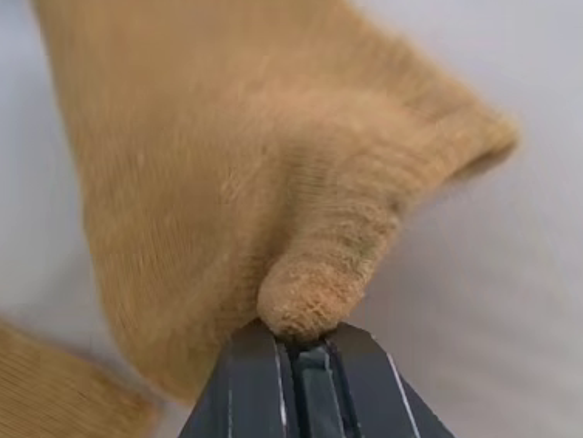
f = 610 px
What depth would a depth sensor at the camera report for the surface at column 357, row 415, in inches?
2.6 in
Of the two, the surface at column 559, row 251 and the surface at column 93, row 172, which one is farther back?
the surface at column 559, row 251
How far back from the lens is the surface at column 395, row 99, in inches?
4.7 in
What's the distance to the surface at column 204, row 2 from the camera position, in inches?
5.9 in
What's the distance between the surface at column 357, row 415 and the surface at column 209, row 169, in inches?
2.3 in
